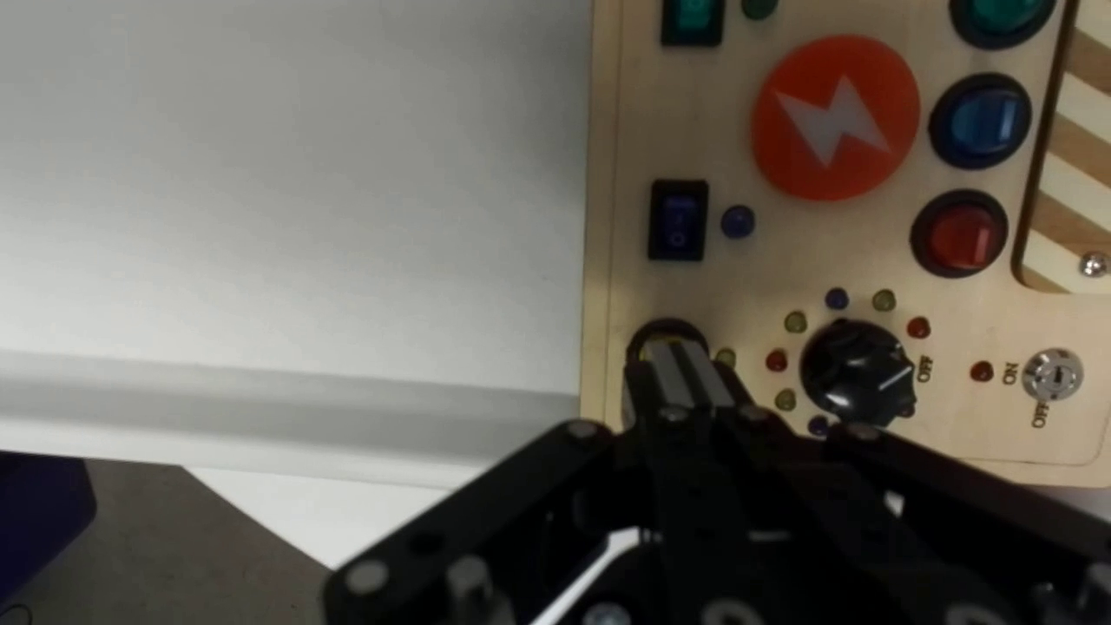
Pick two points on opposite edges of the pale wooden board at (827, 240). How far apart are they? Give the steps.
Actual size ~ 11.0 cm
Opposite edges: (587, 237), (1015, 243)
Size in the image = sqrt((1015 - 587)**2 + (243 - 237)**2) = 428 px
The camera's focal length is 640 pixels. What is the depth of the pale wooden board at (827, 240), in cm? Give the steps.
Depth = focal length * actual size / size in the image = 640 * 11.0 / 428 = 16.4 cm
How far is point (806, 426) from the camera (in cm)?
18.3
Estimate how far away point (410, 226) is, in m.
0.20
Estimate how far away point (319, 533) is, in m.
0.24
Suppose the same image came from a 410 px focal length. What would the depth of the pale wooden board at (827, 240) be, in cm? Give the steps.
Depth = focal length * actual size / size in the image = 410 * 11.0 / 428 = 10.5 cm
